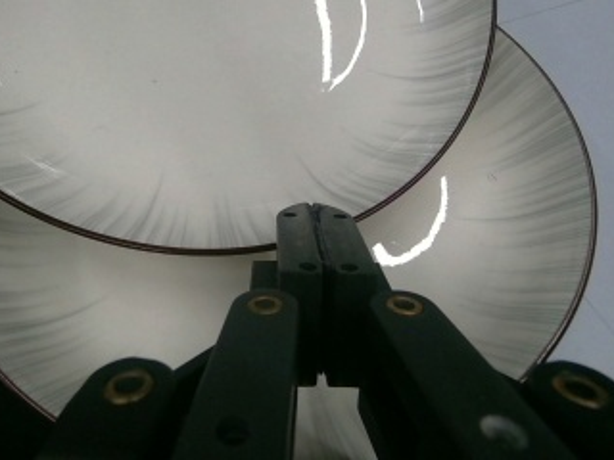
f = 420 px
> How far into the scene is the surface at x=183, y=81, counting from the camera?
163 mm
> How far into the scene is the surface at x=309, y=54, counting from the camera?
171 mm
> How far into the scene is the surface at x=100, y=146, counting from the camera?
142 mm
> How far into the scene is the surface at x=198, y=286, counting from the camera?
121 mm
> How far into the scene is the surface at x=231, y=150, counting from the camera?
158 mm
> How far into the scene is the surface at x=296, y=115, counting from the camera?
165 mm
